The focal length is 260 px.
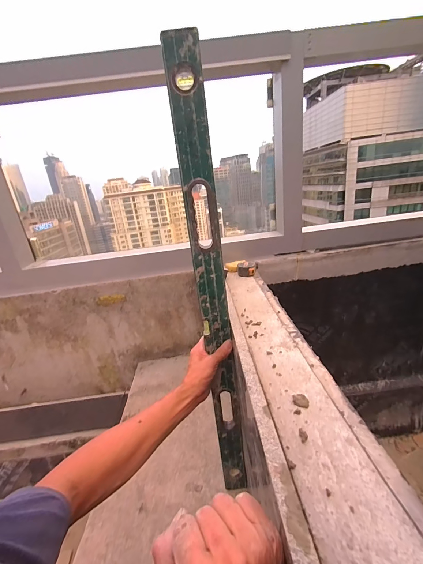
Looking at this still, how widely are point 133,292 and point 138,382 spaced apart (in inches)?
16.15

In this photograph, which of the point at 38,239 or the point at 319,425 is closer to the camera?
the point at 319,425

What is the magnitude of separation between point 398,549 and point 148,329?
1.174 meters

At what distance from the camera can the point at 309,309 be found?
4.517ft

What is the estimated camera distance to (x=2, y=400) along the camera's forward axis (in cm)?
144.1

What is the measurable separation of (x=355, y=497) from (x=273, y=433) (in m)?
0.127

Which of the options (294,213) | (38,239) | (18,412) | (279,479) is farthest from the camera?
(18,412)

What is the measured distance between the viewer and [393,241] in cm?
123.6

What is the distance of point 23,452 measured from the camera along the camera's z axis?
57.41 inches

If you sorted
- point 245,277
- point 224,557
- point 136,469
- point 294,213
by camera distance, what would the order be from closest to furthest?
point 224,557 → point 136,469 → point 245,277 → point 294,213

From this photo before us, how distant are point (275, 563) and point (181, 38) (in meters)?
0.628

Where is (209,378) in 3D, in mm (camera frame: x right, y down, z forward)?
(-4, 192, 525)

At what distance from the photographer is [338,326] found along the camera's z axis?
4.598ft

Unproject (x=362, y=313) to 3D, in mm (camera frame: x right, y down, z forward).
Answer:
(797, 168, 1392)

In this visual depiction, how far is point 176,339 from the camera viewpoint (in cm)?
133.1

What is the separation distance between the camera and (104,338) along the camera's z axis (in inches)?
51.39

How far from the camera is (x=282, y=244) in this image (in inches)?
47.97

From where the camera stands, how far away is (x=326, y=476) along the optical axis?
1.051ft

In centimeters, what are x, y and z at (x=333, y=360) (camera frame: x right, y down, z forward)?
(67.8, 43.6, 145.5)

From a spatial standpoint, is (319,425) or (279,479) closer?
(279,479)

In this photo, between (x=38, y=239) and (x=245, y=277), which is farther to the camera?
(x=38, y=239)

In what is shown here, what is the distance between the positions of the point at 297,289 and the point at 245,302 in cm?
59.8

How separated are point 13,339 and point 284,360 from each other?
1.369 metres
